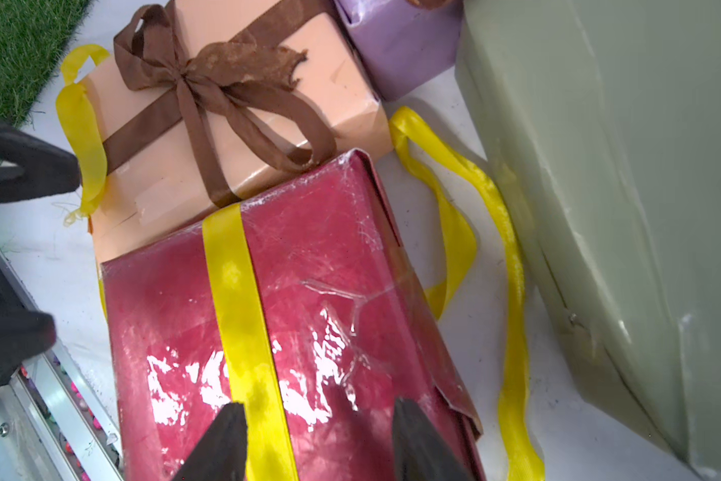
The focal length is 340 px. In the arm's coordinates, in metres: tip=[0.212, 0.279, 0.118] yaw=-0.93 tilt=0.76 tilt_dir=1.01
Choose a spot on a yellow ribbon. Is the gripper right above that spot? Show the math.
Yellow ribbon: at (271, 468)
Going straight down, the gripper lands at: (341, 398)
Error right in the image: about -0.027 m
Error up in the image: about -0.024 m
Image right, in the arm's axes = (cos(yaw), sin(yaw)) = (cos(-0.93), sin(-0.93)) = (0.598, -0.802)
Image up, in the arm's axes = (-sin(yaw), cos(yaw)) = (0.802, 0.598)
Move = error right * image right + error up * image up = -0.027 * (0.598, -0.802) + (-0.024) * (0.802, 0.598) = (-0.035, 0.007) m
Target = tip + move = (0.212, 0.279) + (-0.035, 0.007) = (0.177, 0.286) m
Length of the move = sqrt((-0.035)^2 + 0.007^2) = 0.036 m
Lined up (within 0.02 m)? 0.036 >= 0.02, so no
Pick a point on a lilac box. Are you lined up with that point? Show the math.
Lilac box: at (404, 38)
Going straight down, the gripper lands at: (341, 398)
Error right in the image: about 0.027 m
Error up in the image: about 0.145 m
Image right, in the arm's axes = (cos(yaw), sin(yaw)) = (cos(-0.93), sin(-0.93)) = (0.598, -0.802)
Image up, in the arm's axes = (-sin(yaw), cos(yaw)) = (0.802, 0.598)
Move = error right * image right + error up * image up = 0.027 * (0.598, -0.802) + 0.145 * (0.802, 0.598) = (0.132, 0.065) m
Target = tip + move = (0.212, 0.279) + (0.132, 0.065) = (0.344, 0.344) m
Length of the move = sqrt(0.132^2 + 0.065^2) = 0.147 m
Lined up (within 0.02 m)? 0.147 >= 0.02, so no
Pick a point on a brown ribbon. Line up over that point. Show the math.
Brown ribbon: at (237, 77)
Going straight down, the gripper lands at: (341, 398)
Error right in the image: about -0.051 m
Error up in the image: about 0.132 m
Image right, in the arm's axes = (cos(yaw), sin(yaw)) = (cos(-0.93), sin(-0.93)) = (0.598, -0.802)
Image up, in the arm's axes = (-sin(yaw), cos(yaw)) = (0.802, 0.598)
Move = error right * image right + error up * image up = -0.051 * (0.598, -0.802) + 0.132 * (0.802, 0.598) = (0.075, 0.120) m
Target = tip + move = (0.212, 0.279) + (0.075, 0.120) = (0.287, 0.399) m
Length of the move = sqrt(0.075^2 + 0.120^2) = 0.142 m
Already lined up (within 0.02 m)? 0.142 >= 0.02, so no
